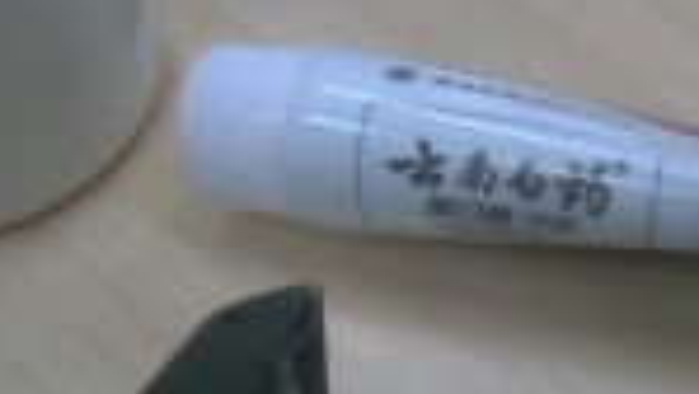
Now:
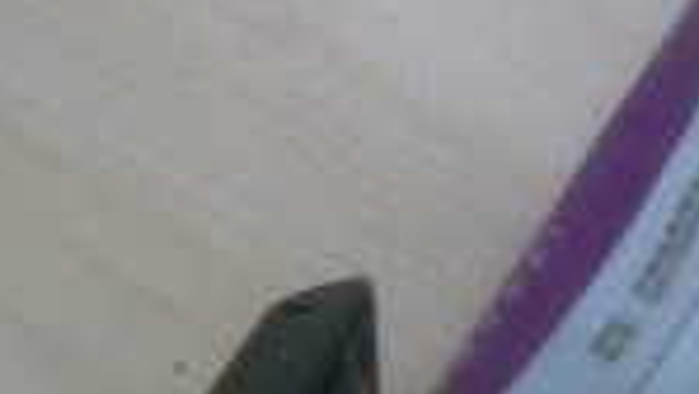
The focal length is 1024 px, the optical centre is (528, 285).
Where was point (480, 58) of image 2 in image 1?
out of view
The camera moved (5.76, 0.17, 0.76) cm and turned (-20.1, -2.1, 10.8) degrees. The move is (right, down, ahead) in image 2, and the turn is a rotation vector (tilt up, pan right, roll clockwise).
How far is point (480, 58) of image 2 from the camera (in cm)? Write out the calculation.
In image 1: out of view, so can't triangulate
Depth by eye ≈ 14.2 cm
